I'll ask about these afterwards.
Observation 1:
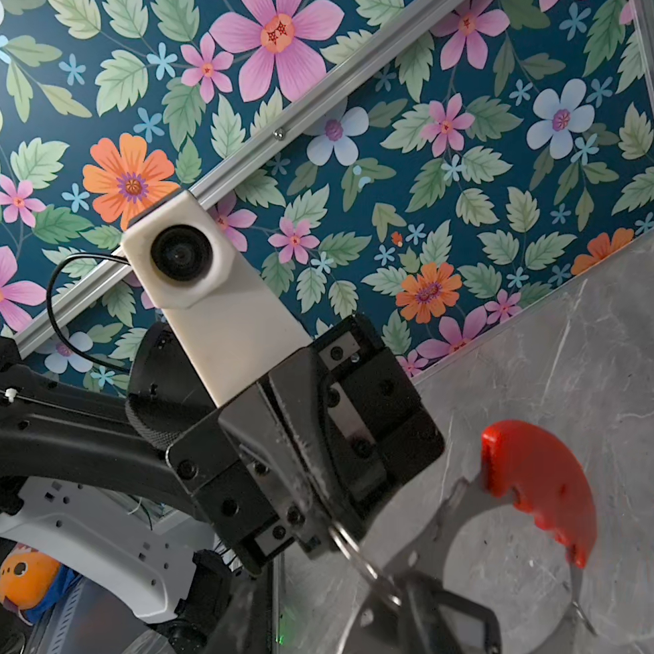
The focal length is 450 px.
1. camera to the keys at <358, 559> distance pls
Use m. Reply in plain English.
It's 0.112 m away.
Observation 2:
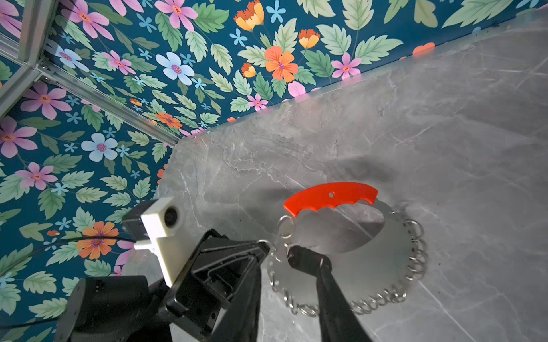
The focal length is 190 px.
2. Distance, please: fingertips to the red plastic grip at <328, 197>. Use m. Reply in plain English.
Around 0.143 m to the red plastic grip at <328, 197>.
